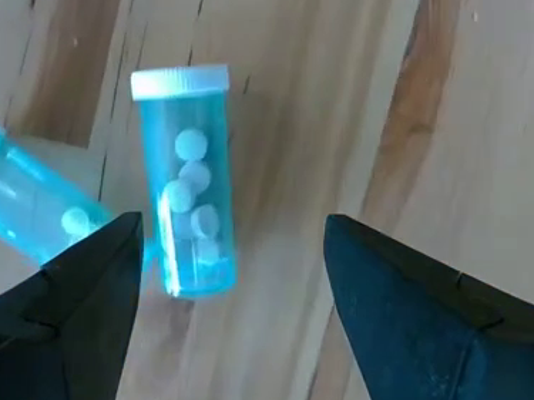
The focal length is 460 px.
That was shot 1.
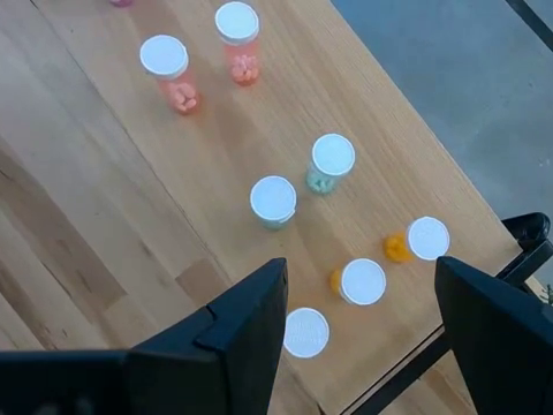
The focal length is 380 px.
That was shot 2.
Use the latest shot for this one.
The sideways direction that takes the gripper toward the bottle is left.
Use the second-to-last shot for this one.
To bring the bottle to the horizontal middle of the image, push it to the right.
